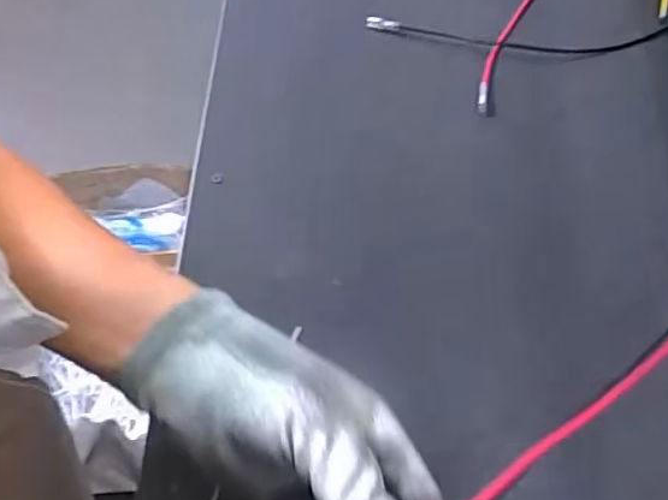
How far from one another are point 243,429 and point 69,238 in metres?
0.13

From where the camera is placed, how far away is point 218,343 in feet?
0.97

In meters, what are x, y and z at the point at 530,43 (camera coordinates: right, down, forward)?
(0.149, -0.157, 0.531)

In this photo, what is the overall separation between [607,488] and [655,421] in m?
0.05

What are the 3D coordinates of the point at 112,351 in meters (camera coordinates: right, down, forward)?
(-0.099, 0.045, 0.312)

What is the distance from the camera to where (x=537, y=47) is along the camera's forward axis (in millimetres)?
531

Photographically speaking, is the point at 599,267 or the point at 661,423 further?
the point at 599,267

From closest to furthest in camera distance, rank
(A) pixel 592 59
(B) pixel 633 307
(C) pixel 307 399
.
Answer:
(C) pixel 307 399, (B) pixel 633 307, (A) pixel 592 59

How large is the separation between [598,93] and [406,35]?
14.8 cm

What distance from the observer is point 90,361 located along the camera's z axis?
0.32m

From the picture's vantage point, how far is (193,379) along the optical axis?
29.5 centimetres

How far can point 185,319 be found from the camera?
0.998 ft

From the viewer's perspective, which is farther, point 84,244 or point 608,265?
point 608,265

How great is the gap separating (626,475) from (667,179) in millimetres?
210

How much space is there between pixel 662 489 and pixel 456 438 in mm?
113

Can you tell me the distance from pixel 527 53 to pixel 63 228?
0.36 metres

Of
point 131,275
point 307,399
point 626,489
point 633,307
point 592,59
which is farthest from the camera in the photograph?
point 592,59

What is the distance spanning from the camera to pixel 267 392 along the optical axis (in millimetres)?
282

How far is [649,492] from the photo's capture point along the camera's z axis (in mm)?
391

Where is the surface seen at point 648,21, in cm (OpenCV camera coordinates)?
(24.5, -17.9, 54.8)

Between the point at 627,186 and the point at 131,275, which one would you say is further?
the point at 627,186

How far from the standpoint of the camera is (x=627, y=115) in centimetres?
50.5

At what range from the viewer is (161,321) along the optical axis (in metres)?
0.31
